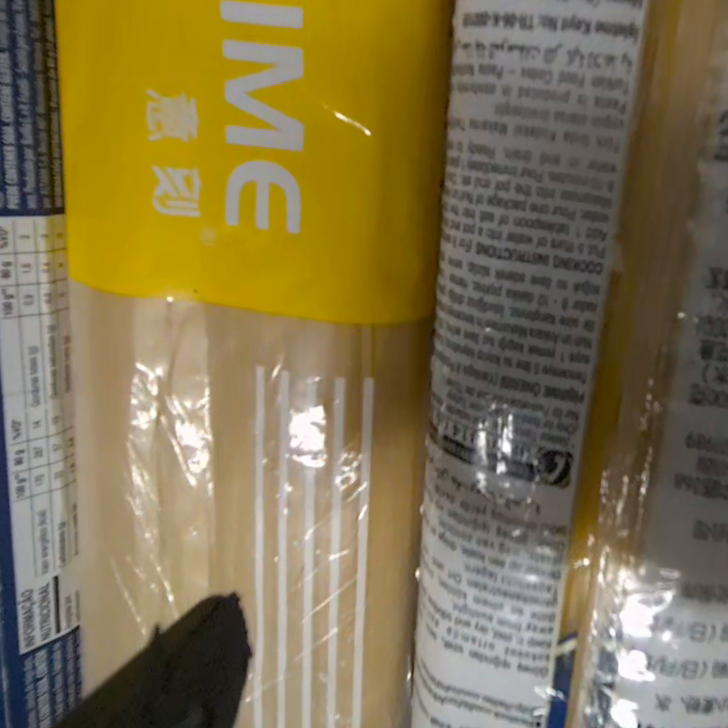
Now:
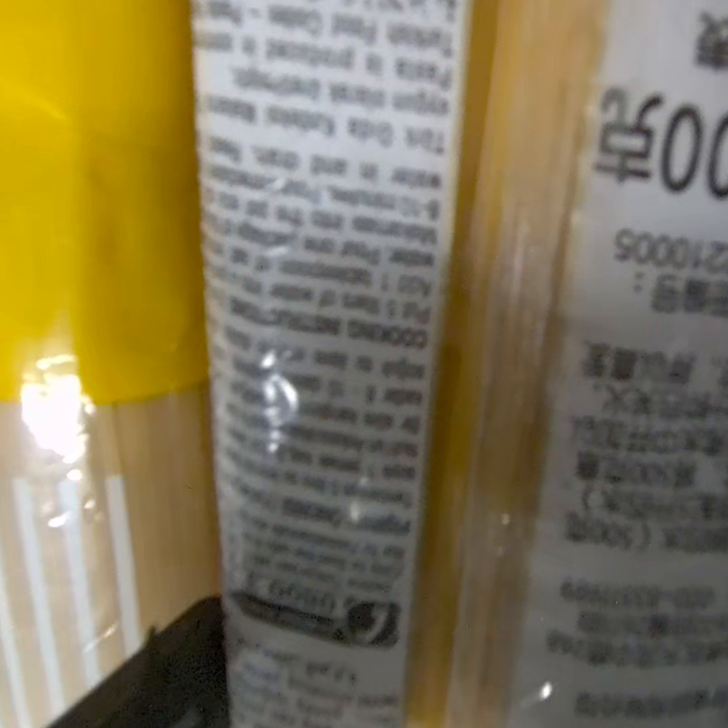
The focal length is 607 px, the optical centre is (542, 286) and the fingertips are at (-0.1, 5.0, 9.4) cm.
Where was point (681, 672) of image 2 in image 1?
out of view
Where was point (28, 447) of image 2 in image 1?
[317, 355]
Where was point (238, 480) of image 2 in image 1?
[469, 367]
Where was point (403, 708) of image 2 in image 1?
[570, 537]
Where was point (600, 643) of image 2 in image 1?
[711, 482]
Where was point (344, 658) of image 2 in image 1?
[533, 494]
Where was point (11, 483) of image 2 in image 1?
[302, 380]
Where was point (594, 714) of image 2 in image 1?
[706, 537]
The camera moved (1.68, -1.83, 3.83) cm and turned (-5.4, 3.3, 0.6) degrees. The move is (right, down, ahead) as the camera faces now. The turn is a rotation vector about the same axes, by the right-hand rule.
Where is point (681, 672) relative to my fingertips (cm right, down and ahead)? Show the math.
Match in image 1: out of view, so can't triangulate
Depth by eye ≈ 7.5 cm
Right of the camera ≈ 1.7 cm
Down from the camera ≈ 4.5 cm
Offset = (right, down, depth) - fingertips = (1.7, 4.5, 7.5) - (-0.1, 5.0, 9.4) = (1.8, -0.5, -1.9) cm
Between the fingers? maybe
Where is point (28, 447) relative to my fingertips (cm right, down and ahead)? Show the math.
Match in image 1: (317, 355)
Lens distortion: small
With the camera's turn undone = (317, 355) rotated by (5.4, -3.3, -0.6) degrees = (278, 301)
Parallax in x = 278 - 28 = 250 px
Pixels from centre = 278 - 542 = -264 px
Depth = (focal length * move right - pixels from centre * move ahead) / parallax = (607 * 1.68 - (-264) * 3.83) / 250 = (1019.76 - (-1011.12)) / 250 = 2030.88 / 250 = 8.1 cm
Right of the camera ≈ -6.9 cm
Down from the camera ≈ 2.0 cm
Offset = (right, down, depth) - fingertips = (-6.9, 2.0, 8.1) - (-0.1, 5.0, 9.4) = (-6.8, -3.0, -1.3) cm
Between the fingers? no
